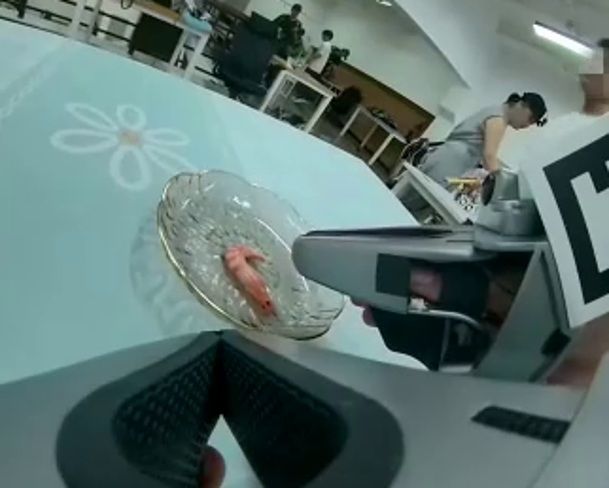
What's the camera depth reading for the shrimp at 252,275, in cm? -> Roughly 20.2 cm.
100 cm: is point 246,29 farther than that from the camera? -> Yes.
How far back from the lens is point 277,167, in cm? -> Roughly 40.3 cm.
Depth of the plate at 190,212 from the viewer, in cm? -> Roughly 19.3 cm.
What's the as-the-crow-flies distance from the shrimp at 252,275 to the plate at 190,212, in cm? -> Roughly 6.4 cm.
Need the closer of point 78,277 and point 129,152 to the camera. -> Point 78,277.
